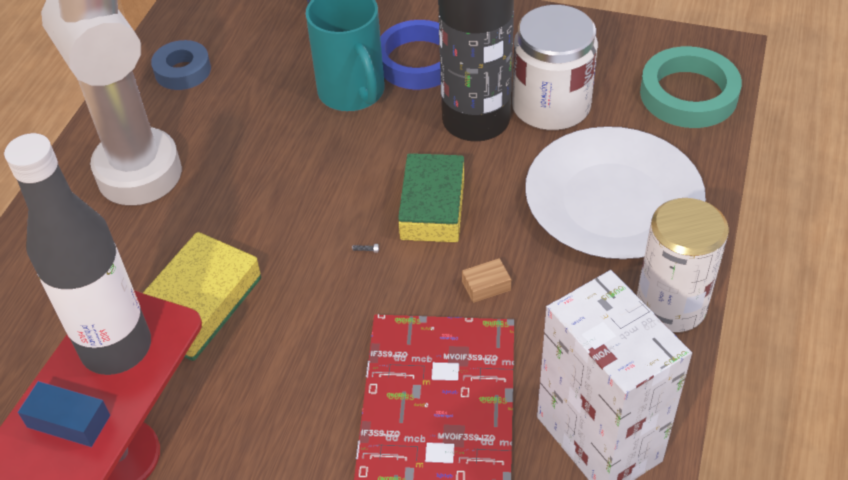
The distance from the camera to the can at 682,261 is 93 centimetres.
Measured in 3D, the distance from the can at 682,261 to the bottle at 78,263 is 49 centimetres.
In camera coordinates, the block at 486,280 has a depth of 104 centimetres.
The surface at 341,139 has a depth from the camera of 120 centimetres.
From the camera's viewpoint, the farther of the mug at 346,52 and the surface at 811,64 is the surface at 811,64.
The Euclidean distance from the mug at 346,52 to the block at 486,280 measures 30 centimetres.
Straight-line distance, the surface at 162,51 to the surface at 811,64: 155 centimetres.
